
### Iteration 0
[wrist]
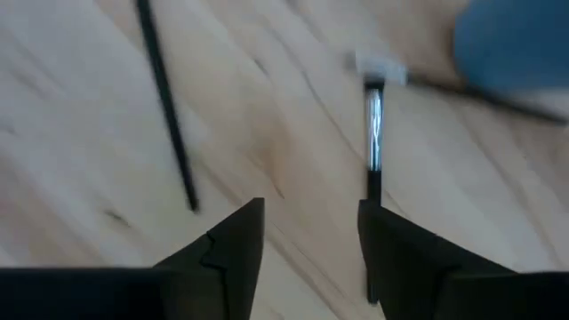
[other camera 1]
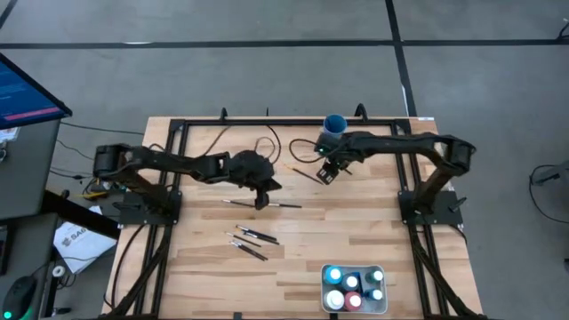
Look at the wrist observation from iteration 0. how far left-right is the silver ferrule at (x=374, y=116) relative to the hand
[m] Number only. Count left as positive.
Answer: -0.04

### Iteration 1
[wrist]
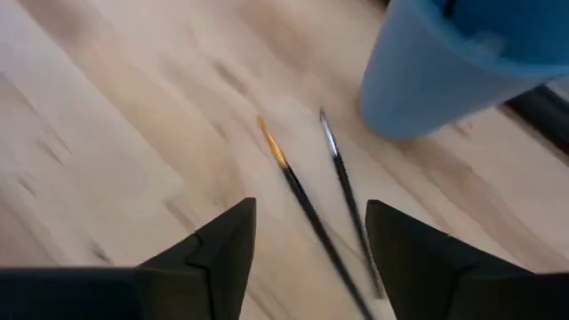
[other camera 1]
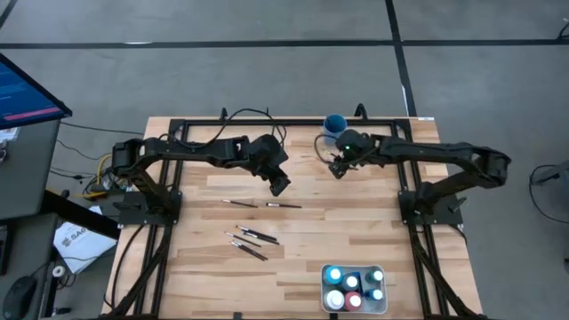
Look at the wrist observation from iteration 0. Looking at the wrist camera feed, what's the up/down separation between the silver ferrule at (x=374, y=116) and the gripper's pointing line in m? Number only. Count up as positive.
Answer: 0.02
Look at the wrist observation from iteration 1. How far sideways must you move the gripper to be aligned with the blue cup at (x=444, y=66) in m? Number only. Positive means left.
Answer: -0.05

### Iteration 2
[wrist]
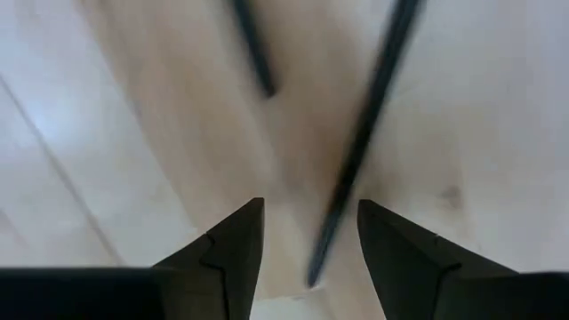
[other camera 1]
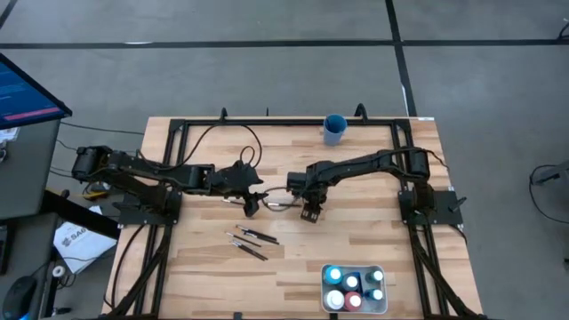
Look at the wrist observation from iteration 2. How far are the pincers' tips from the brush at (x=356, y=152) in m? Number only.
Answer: 0.03
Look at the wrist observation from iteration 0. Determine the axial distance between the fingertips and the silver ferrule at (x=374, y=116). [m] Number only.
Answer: 0.07
